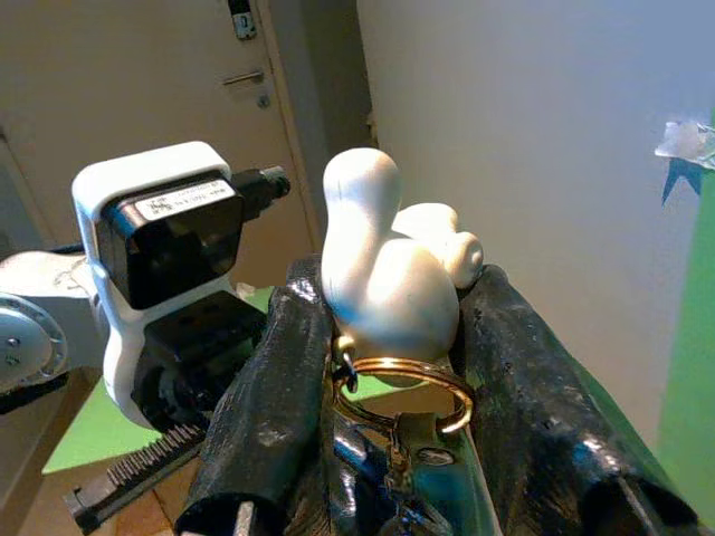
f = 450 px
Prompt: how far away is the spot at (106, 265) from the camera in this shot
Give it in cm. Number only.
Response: 14.8

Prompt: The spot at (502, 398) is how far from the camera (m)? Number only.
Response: 0.065

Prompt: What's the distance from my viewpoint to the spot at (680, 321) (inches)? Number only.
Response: 11.8

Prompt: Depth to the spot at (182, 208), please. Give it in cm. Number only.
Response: 13.8

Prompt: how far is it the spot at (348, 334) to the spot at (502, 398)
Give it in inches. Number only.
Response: 1.0

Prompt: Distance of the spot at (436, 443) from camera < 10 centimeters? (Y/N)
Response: Y

